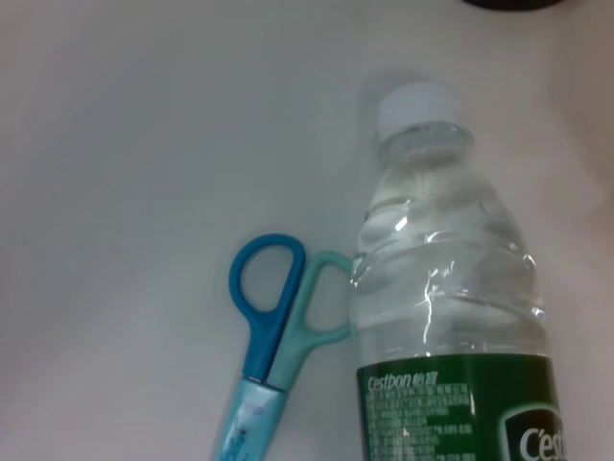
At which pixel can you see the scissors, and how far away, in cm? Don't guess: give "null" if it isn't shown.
column 269, row 327, 22.0 cm
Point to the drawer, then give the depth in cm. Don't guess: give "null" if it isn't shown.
null
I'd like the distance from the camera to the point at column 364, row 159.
23.1 cm
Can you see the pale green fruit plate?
nope
